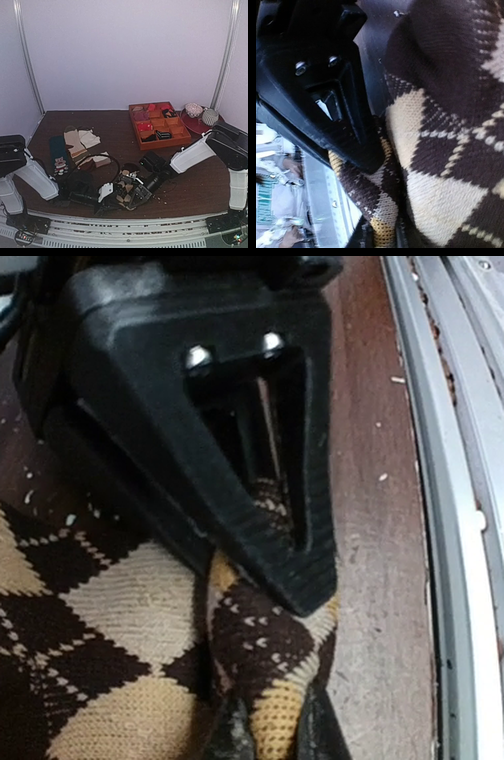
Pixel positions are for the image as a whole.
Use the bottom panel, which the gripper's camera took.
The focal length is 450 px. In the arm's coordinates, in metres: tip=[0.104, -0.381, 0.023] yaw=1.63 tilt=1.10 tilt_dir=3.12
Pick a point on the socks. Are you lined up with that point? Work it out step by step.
Socks: at (100, 625)
Going straight down, the gripper lands at: (275, 706)
Gap right in the picture ≈ -0.045 m
Gap up in the picture ≈ 0.019 m
Picture right, in the arm's axes = (cos(yaw), sin(yaw)) = (cos(1.63), sin(1.63)) = (-0.059, 0.998)
Picture up, in the arm's axes = (-sin(yaw), cos(yaw)) = (-0.998, -0.059)
Move = gap right · picture right + gap up · picture up = -0.045 · (-0.059, 0.998) + 0.019 · (-0.998, -0.059) = (-0.016, -0.046) m
Target = tip + move = (0.104, -0.381) + (-0.016, -0.046) = (0.088, -0.427) m
Length of the move = √((-0.016)² + (-0.046)²) = 0.049 m
Lined up (within 0.02 m)? 0.049 ≥ 0.02, so no
